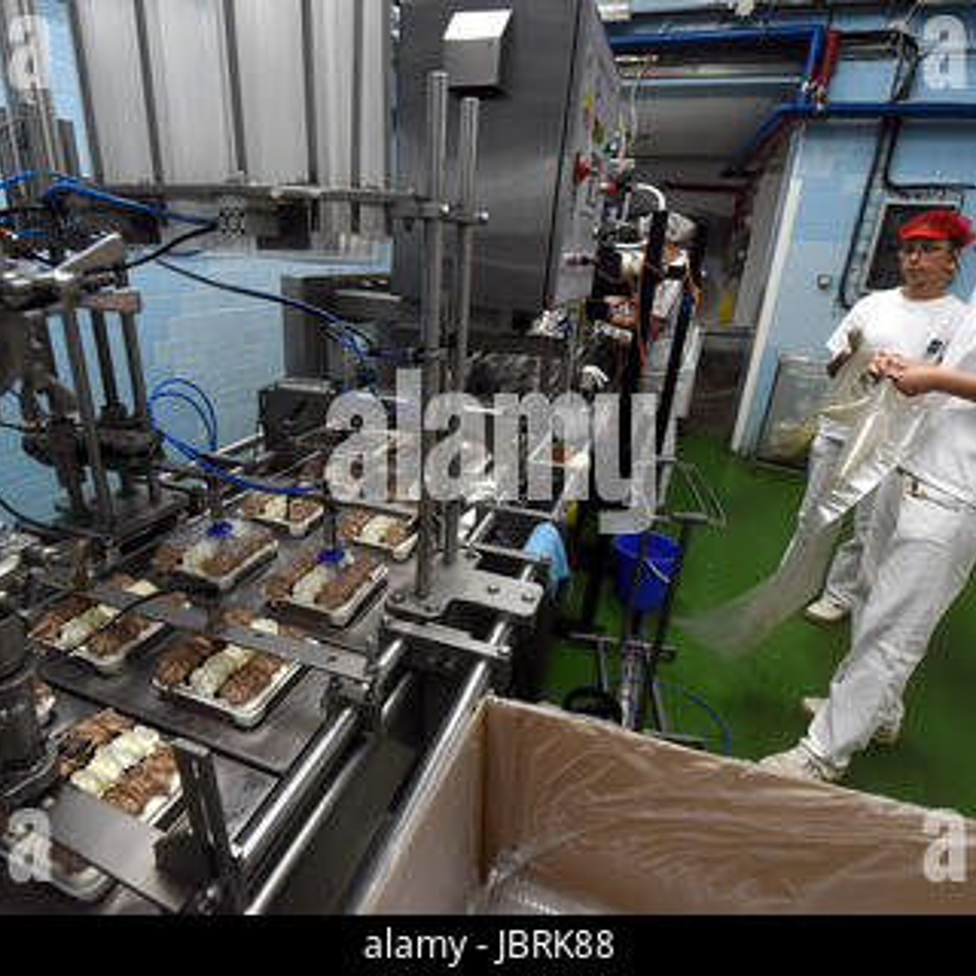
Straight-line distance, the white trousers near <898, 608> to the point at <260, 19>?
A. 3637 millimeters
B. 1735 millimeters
B
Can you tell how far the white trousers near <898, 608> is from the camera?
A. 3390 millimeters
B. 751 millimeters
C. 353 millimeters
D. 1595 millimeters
D
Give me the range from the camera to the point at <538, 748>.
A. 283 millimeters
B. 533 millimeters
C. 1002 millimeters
C
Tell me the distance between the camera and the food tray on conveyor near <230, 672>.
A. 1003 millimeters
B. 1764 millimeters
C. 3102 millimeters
A
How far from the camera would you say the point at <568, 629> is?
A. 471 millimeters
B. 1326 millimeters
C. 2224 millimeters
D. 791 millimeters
C
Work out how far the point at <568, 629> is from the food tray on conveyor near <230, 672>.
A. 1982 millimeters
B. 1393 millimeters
B
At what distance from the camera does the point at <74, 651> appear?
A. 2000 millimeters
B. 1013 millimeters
B
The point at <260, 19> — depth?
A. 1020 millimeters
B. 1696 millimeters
A
